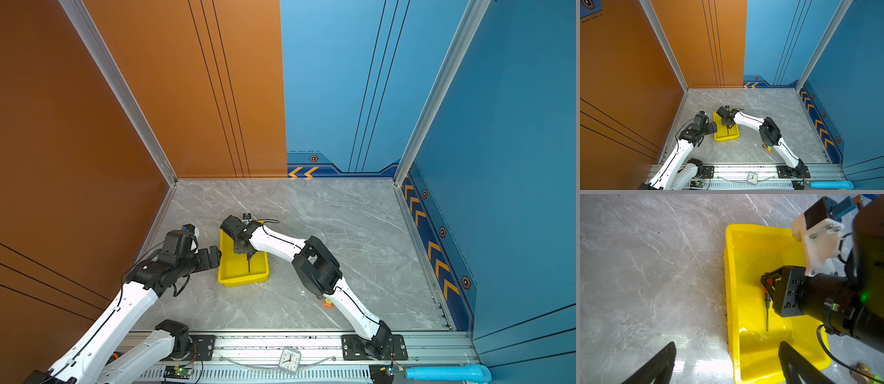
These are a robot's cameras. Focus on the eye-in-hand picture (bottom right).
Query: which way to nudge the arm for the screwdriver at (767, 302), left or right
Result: right
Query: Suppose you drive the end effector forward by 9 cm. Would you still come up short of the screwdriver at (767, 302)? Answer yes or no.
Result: yes
